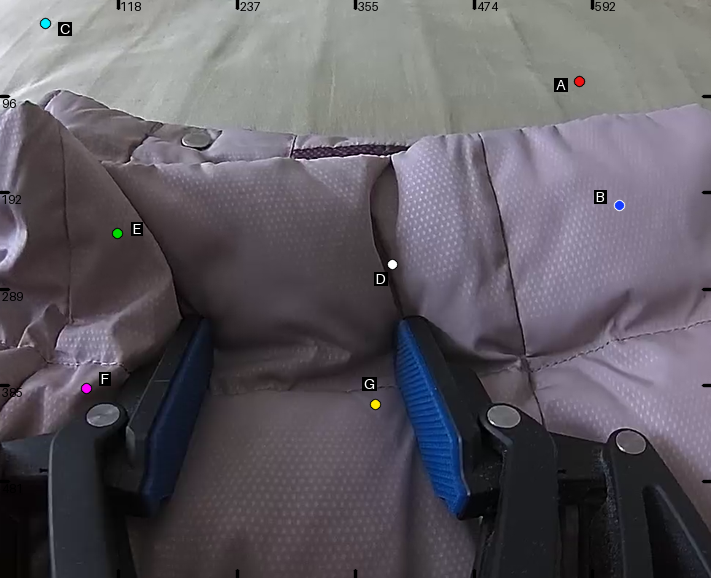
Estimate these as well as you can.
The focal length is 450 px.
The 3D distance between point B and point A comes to 162 millimetres.
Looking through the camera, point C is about 256 millimetres away.
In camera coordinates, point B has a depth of 115 millimetres.
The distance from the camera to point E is 99 millimetres.
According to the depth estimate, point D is 121 millimetres from the camera.
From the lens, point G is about 119 millimetres away.
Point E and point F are 39 millimetres apart.
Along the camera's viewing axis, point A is 229 millimetres out.
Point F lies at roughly 88 millimetres from the camera.
